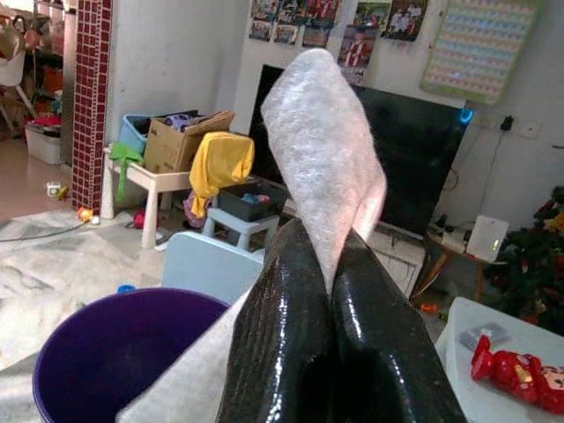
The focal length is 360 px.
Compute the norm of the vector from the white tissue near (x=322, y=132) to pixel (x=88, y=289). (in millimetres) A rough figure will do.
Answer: 1577 mm
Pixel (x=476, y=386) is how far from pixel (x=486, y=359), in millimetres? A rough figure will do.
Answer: 56 mm
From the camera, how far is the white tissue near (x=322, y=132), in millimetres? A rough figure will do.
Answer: 78 mm
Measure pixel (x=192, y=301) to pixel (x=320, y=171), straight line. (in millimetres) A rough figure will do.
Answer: 527 mm
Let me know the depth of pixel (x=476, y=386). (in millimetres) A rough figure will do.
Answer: 686 mm
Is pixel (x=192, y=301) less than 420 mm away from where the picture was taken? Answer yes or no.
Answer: no
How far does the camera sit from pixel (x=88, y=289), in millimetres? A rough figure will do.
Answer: 1413 mm
